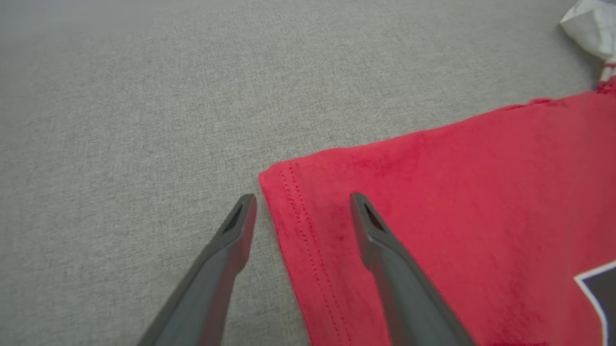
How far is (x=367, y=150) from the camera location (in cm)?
13.4

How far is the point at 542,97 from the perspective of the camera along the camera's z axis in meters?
0.17

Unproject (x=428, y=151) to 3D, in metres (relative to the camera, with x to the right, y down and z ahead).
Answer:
(0.070, -0.010, 0.135)

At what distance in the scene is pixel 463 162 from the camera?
133 mm

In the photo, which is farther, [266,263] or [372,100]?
[372,100]

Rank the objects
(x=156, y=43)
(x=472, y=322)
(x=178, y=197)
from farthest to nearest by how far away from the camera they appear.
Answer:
(x=156, y=43)
(x=178, y=197)
(x=472, y=322)

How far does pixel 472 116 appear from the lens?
0.15m

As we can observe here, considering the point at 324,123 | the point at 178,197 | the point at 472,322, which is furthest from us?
the point at 324,123

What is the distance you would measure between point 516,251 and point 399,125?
3.48 inches

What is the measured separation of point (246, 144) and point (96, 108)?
11.0 cm

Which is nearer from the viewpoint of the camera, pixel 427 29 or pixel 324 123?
pixel 324 123

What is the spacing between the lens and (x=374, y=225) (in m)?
0.08

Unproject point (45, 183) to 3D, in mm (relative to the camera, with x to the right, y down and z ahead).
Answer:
(-152, 9, 130)

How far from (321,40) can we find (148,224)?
17.3 cm

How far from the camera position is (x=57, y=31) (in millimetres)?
201

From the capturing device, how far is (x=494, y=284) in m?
0.11

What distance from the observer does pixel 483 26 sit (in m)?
0.20

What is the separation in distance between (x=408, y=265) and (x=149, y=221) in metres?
0.12

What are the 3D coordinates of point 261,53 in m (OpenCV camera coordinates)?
(-0.034, -0.087, 0.177)

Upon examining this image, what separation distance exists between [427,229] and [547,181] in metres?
0.08

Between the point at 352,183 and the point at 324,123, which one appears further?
the point at 324,123

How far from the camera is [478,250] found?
114 mm

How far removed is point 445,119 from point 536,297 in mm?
104
